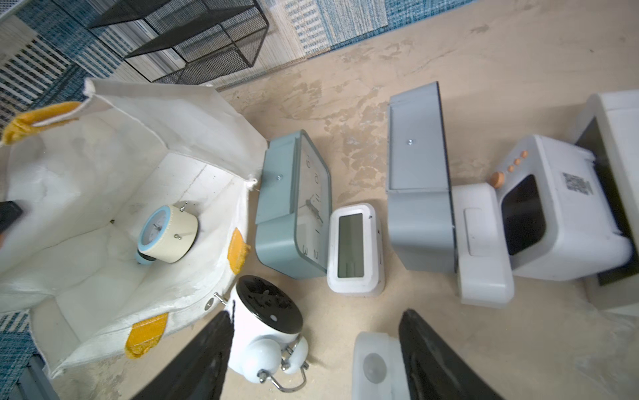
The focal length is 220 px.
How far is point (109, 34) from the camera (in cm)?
59.2
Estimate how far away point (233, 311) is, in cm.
20.7
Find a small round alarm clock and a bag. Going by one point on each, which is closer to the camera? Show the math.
Small round alarm clock: at (167, 233), depth ~ 35.7 cm
Bag: at (86, 194), depth ~ 29.0 cm
Depths: 29.0 < 35.7
Closer to the camera: bag
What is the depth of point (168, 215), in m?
0.37
